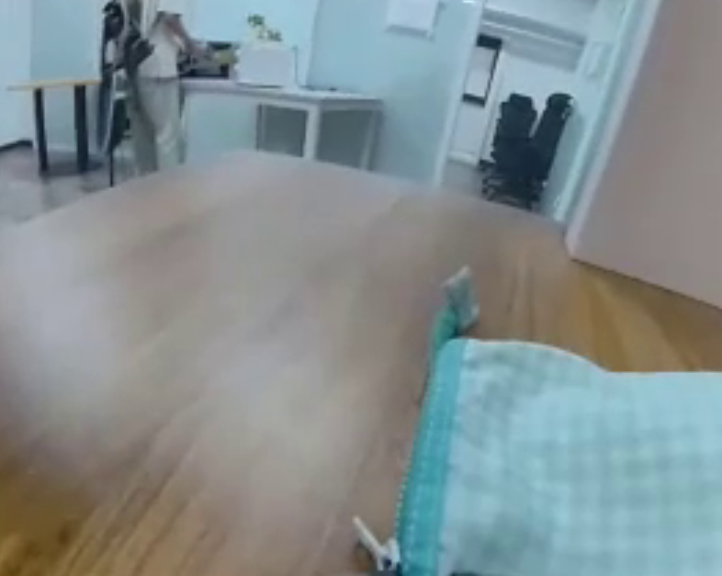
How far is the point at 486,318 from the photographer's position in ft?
0.818

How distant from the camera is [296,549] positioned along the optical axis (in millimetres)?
113

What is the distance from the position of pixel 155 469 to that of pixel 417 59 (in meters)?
2.986

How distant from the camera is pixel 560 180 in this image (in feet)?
9.619

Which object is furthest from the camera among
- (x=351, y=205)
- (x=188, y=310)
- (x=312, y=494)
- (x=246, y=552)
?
(x=351, y=205)

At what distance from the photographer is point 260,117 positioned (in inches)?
119.99

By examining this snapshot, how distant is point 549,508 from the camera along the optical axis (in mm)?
115

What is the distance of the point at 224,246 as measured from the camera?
11.74 inches

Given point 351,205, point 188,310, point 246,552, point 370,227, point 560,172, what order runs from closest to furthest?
point 246,552 → point 188,310 → point 370,227 → point 351,205 → point 560,172

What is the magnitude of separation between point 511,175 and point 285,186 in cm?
394.9

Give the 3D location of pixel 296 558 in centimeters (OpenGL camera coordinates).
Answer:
(-2.2, -8.0, -11.0)

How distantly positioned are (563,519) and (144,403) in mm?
165

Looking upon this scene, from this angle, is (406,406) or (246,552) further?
(406,406)

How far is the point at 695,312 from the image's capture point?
0.315 m

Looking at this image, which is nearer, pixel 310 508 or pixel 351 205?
pixel 310 508

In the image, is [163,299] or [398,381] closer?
[398,381]

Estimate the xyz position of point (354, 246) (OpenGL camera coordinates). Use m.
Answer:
(-0.006, 0.032, -0.323)

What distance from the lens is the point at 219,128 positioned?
125.66 inches

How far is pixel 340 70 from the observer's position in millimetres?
2807

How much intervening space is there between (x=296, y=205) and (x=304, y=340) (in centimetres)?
21.3

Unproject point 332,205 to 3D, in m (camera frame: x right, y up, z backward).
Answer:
(-0.028, 0.079, -0.405)

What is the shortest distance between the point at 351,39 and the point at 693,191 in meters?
2.891

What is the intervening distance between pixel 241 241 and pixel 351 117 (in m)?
2.828
